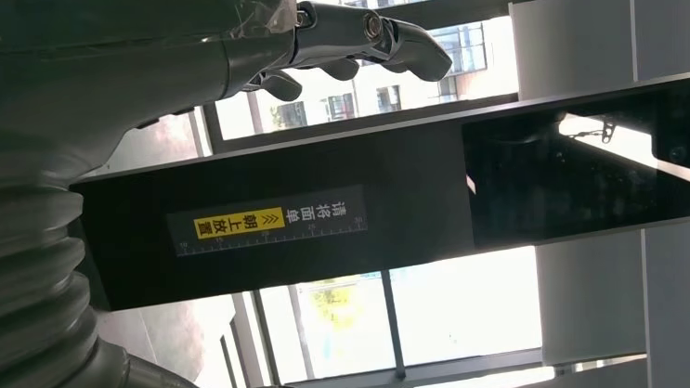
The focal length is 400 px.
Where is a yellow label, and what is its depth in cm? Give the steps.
Location: (265, 219)
Edge pixels: (196, 229), (282, 217)
Apparent span = sqrt((282 - 196)^2 + (229 - 217)^2) = 87 px
True span ≈ 8.1 cm
Depth = focal length * true span / apparent span = 400 * 8.1 / 87 = 37.2 cm
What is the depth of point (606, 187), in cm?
35.0
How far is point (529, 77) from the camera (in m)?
1.820
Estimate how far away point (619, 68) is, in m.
1.774
